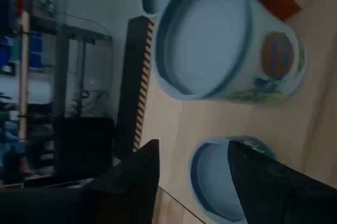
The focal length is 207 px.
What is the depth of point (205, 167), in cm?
16.7
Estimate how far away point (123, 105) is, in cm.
204.8
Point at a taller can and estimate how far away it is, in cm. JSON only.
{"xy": [222, 51], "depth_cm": 9.1}
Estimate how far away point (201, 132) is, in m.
0.205
